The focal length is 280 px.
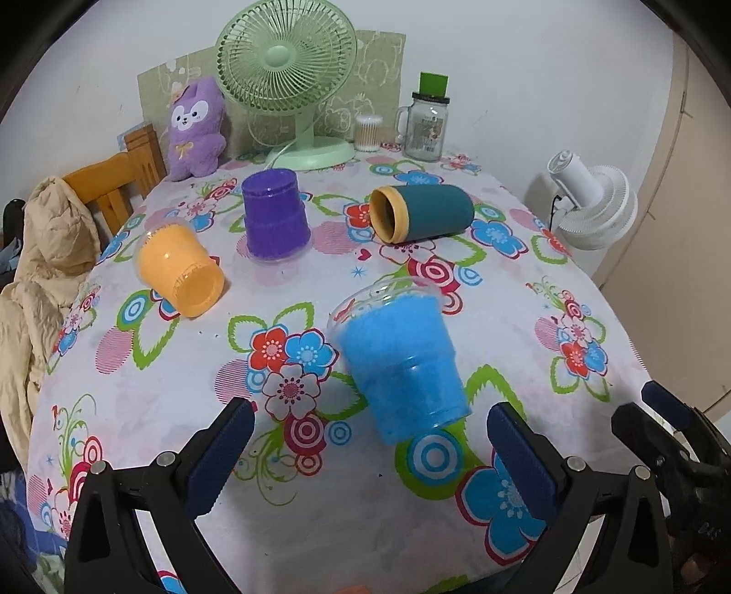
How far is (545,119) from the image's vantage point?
20.43 inches

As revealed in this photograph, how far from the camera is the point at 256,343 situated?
0.209 m

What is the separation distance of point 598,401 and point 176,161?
748mm

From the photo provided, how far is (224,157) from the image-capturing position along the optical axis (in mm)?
509

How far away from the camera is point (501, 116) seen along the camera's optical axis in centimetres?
52.3

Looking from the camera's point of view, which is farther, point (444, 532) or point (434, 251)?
point (434, 251)

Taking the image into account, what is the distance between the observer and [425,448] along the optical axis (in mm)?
165

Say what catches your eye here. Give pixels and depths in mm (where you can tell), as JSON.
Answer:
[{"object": "purple cup", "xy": [274, 215], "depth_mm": 234}, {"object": "orange cup", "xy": [181, 272], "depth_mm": 188}, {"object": "small tub", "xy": [368, 133], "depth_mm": 478}, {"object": "glass jar", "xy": [425, 126]}, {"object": "blue cup", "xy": [402, 361], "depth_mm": 137}, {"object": "dark green tumbler", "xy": [421, 213], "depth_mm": 264}]

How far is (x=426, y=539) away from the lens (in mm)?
126

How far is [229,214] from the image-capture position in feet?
1.101

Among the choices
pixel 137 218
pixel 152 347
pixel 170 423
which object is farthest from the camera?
pixel 137 218

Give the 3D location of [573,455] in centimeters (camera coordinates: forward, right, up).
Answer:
(15.4, 15.9, -10.5)

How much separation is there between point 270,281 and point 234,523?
0.682 feet

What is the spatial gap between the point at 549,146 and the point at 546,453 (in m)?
0.900

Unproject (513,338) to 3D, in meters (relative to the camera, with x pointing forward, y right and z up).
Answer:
(0.223, 0.128, -0.017)

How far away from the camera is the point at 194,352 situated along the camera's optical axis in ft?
0.656

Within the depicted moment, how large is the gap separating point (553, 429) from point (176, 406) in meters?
0.289

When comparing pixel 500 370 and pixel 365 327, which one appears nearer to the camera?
pixel 365 327
